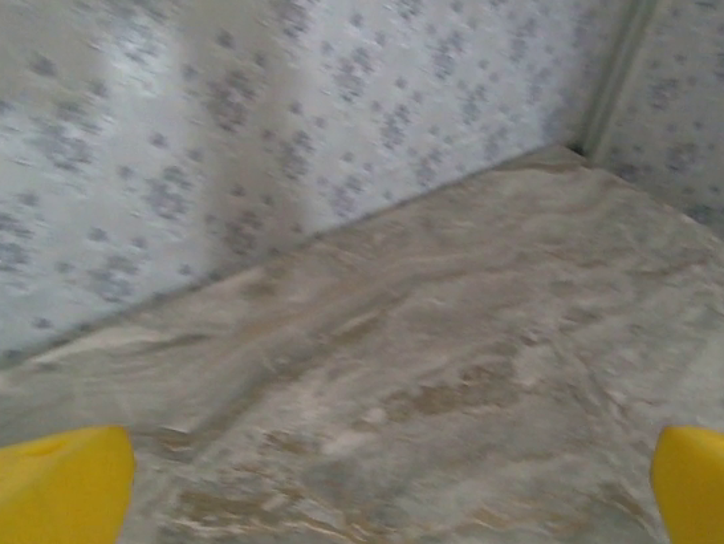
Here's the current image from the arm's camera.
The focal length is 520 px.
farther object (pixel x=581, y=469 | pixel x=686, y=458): pixel x=581, y=469
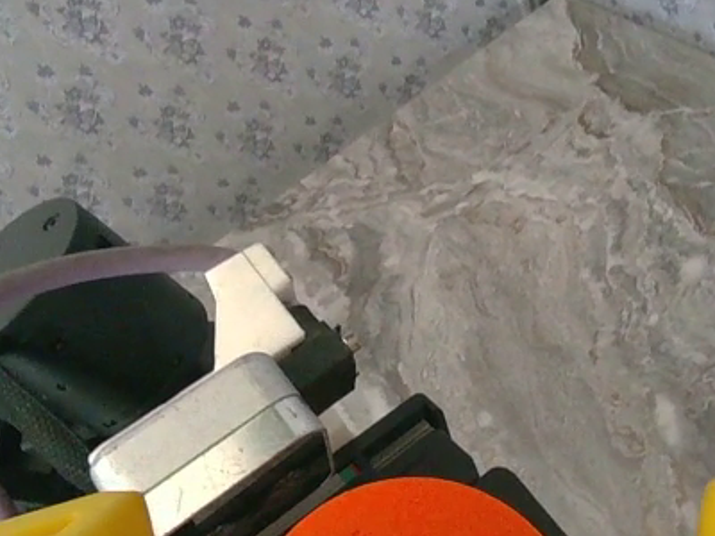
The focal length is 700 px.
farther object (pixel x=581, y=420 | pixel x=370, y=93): pixel x=370, y=93
